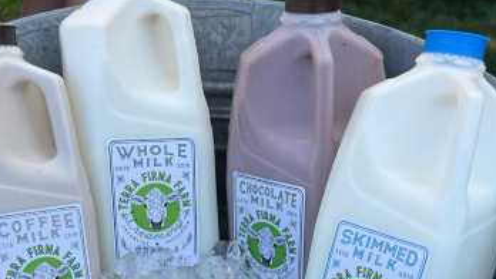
| the blue bottle cap at (456, 43) depth estimate | 69.6 centimeters |
| the blue bottle cap at (456, 43) overall length | 3.9 centimeters |
